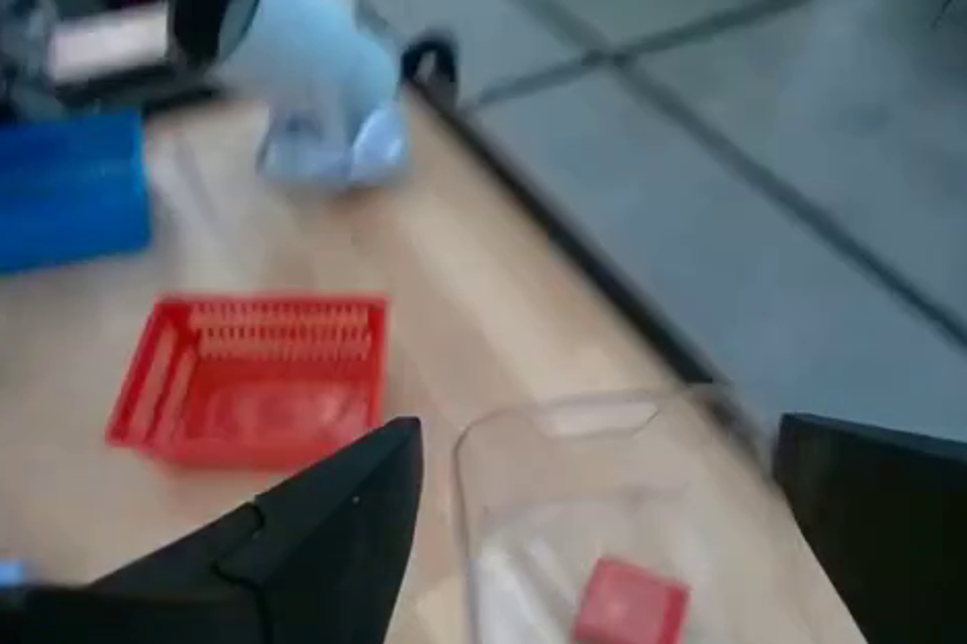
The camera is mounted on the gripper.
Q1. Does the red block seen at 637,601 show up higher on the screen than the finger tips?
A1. no

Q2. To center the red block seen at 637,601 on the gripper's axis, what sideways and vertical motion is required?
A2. right 4.1cm, down 21.7cm

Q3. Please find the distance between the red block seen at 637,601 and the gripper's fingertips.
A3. 29.9cm

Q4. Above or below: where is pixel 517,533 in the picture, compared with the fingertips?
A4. below

